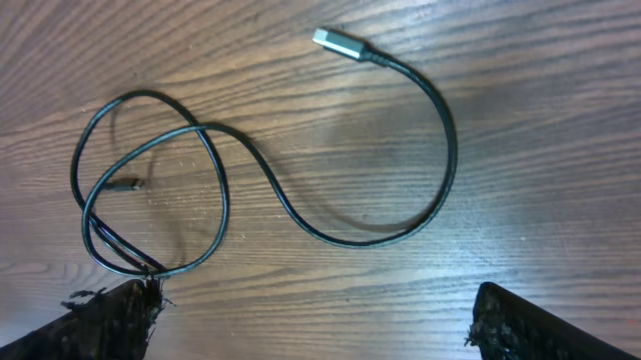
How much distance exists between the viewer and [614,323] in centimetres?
18.6

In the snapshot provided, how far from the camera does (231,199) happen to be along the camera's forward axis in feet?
0.840

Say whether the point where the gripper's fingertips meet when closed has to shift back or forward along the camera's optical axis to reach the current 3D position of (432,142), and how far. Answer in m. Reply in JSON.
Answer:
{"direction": "forward", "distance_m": 0.090}

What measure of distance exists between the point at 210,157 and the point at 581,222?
23.8cm

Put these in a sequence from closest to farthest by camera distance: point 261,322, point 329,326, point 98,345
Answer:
point 98,345 → point 329,326 → point 261,322

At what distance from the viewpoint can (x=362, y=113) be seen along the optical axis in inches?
7.59

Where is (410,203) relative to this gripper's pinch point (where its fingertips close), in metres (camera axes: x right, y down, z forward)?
(0.058, -0.019, 0.109)

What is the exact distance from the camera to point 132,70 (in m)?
0.243

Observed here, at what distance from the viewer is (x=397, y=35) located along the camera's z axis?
170 millimetres

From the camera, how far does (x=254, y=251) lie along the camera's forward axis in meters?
0.269

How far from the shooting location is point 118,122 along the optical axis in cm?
26.9

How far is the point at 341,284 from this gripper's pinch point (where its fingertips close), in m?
0.162

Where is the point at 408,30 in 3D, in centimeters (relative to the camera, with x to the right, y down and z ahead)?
(4.7, -7.7, 16.8)

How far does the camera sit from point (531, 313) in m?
0.073

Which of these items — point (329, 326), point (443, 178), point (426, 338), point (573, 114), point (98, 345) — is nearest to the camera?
point (98, 345)

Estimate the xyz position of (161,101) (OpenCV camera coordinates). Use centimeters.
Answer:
(-11.7, -5.8, 24.4)

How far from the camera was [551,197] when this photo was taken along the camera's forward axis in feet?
0.567

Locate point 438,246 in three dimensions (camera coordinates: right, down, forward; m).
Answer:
(0.077, 0.044, 0.208)

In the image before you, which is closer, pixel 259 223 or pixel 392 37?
pixel 392 37

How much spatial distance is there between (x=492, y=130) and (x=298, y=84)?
0.113 metres

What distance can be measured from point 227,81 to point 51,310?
0.478m

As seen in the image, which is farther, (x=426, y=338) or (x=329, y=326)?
(x=329, y=326)

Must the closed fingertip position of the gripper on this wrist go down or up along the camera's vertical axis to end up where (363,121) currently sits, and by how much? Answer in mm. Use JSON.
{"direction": "up", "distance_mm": 69}

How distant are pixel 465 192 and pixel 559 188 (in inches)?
1.80

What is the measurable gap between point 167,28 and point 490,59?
0.200m

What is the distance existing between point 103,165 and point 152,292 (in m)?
0.257

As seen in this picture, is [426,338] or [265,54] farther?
[426,338]
